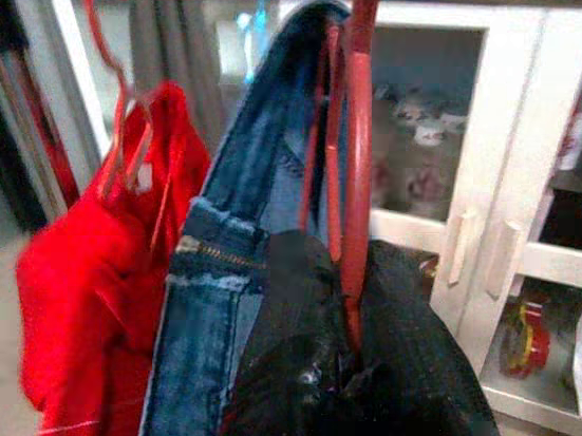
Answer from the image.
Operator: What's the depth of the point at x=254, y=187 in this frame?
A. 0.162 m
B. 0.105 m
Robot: A
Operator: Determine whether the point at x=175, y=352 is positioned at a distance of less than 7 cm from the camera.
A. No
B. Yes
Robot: A
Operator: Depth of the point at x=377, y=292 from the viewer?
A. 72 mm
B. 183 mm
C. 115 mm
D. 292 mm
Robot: A
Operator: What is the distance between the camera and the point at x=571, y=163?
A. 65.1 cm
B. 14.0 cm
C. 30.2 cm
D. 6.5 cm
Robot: A
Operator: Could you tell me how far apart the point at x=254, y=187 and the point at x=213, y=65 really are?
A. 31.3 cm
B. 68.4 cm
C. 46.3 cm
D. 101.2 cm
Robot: D
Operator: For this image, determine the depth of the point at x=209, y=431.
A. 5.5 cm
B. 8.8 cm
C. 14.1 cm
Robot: C
